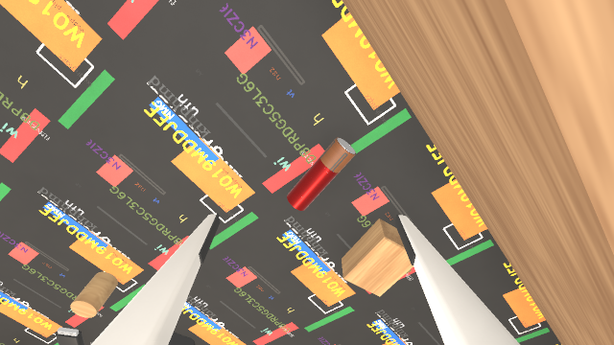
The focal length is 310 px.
Prompt: Now find how far point (360, 315) is from the plug near (69, 336). [meters]
Response: Approximately 0.363 meters

Prompt: The battery near (320, 173) and the block near (376, 259): distance, in meters?
Response: Approximately 0.099 meters

Prompt: Give the depth of the plug near (69, 336) relative to the camera. [meters]
Response: Approximately 0.384 meters

Prompt: What's the range from the camera to the block near (376, 259), in meters?
Response: Approximately 0.281 meters

Prompt: hey which is further back, the battery near (320, 173) or the cylinder near (94, 295)
Response: The cylinder

Prompt: Guess how far point (398, 192) is from the lens. [meters]
Response: Approximately 0.281 meters

Prompt: Estimate how far from the lens point (360, 315) is. [meters]
Response: Approximately 0.363 meters

Prompt: If I'm looking through this camera, how far away is point (32, 11), in meters?
Response: Approximately 0.218 meters

